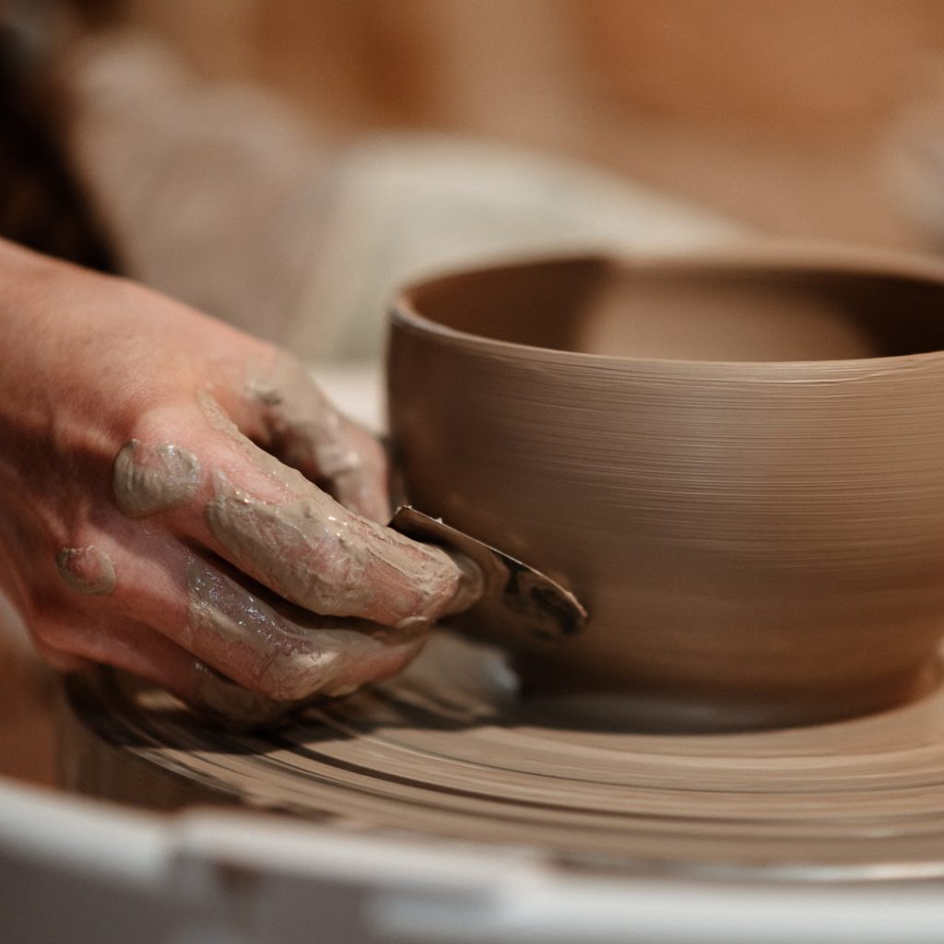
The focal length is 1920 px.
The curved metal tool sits 478 mm from the camera.
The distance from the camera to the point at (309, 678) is 450 mm.
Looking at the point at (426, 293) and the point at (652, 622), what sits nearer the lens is the point at (652, 622).
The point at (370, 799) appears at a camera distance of 437 mm.
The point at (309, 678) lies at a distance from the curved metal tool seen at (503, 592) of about 57 mm.
